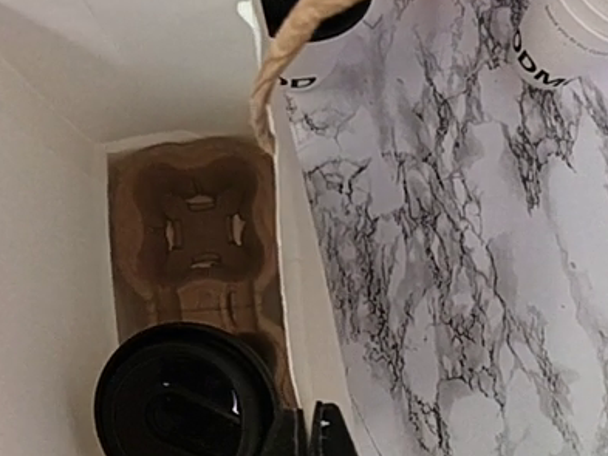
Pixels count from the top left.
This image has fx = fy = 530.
(1) With depth held fixed, what translation aligns the gripper with the bag near (x=27, y=45)? In inches, please. Number only. Positive means right and down.
Solution: -4.6, -1.7
(2) Give the along-axis distance from the fingertip plane to the round black lid near (x=184, y=398). In inches, please. Number only.
Solution: 3.4
(3) What forward advance puts the fingertips level with the bag near (x=27, y=45)? In inches, please. Number only.
Solution: 5.7
(4) The round black lid near (x=184, y=398) — left of the gripper or not?
Solution: yep
